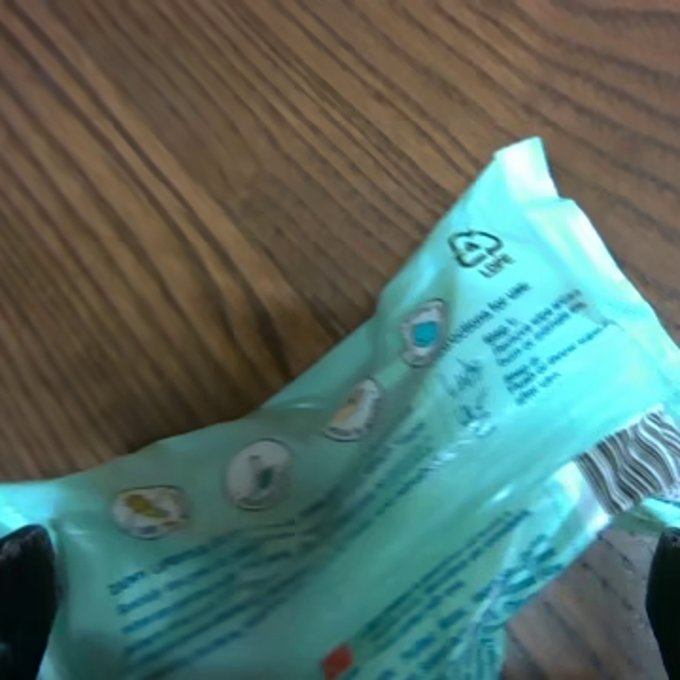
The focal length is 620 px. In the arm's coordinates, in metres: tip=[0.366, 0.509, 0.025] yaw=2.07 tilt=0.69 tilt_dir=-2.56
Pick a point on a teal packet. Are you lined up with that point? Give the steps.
Teal packet: pixel (323, 539)
Where the gripper would land if it went straight down: (348, 561)
Error right in the image ≈ -0.005 m
Error up in the image ≈ 0.004 m
Image right, in the arm's axes = (cos(yaw), sin(yaw)) = (cos(2.07), sin(2.07)) = (-0.479, 0.878)
Image up, in the arm's axes = (-sin(yaw), cos(yaw)) = (-0.878, -0.479)
Move = error right × image right + error up × image up = -0.005 × (-0.479, 0.878) + 0.004 × (-0.878, -0.479) = (-0.001, -0.006) m
Goal = tip + move = (0.366, 0.509) + (-0.001, -0.006) = (0.365, 0.503) m
Distance to move = √((-0.001)² + (-0.006)²) = 0.006 m
Lined up (within 0.02 m)? 0.006 < 0.02, so yes
